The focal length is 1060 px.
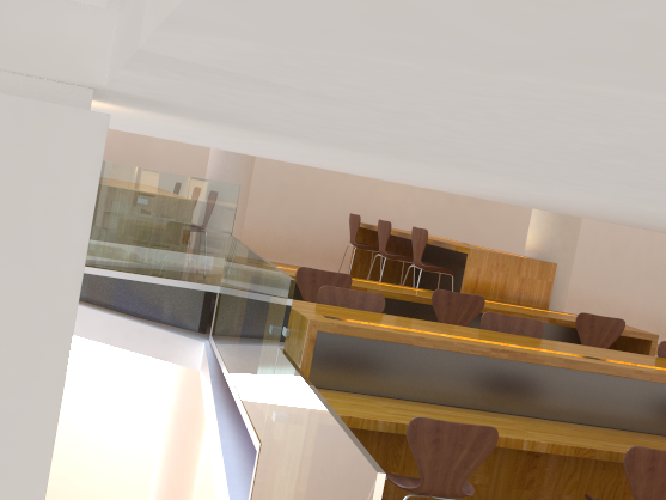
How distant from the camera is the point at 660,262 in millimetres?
10426

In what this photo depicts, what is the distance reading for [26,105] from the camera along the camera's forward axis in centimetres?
121

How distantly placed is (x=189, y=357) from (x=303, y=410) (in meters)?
3.99

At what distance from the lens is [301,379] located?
416cm

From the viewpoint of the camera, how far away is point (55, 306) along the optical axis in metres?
1.24

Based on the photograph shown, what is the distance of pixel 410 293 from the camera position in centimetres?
763

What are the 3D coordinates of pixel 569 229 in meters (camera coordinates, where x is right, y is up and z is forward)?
(2.01, 0.18, 9.13)

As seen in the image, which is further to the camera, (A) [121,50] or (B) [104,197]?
(B) [104,197]

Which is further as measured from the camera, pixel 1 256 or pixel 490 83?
pixel 1 256

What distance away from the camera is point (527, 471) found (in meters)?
5.19

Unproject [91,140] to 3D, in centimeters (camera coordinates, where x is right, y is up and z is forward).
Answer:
(-28, 13, 123)

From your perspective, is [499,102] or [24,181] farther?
[24,181]

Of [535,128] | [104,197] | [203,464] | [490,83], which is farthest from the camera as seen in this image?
[203,464]

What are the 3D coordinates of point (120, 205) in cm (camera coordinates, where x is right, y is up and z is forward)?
(-154, 32, 763)

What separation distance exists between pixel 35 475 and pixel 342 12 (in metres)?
0.94

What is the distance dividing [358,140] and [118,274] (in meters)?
6.52

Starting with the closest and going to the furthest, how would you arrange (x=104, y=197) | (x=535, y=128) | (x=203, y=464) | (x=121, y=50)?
(x=535, y=128)
(x=121, y=50)
(x=104, y=197)
(x=203, y=464)

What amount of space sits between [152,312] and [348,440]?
4.98 metres

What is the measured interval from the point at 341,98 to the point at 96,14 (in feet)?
1.46

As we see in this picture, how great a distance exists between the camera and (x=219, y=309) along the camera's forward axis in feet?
25.3

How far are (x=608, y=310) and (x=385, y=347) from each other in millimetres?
6735

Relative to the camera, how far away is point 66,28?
1167 millimetres

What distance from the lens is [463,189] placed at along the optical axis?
2.52 metres
